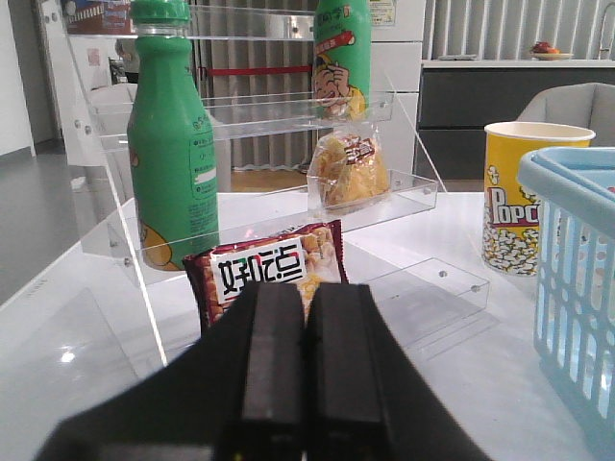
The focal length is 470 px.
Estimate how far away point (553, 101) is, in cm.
160.6
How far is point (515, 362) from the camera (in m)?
0.431
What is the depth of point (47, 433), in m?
0.351
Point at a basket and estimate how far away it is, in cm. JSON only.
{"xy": [571, 178], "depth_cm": 32.6}
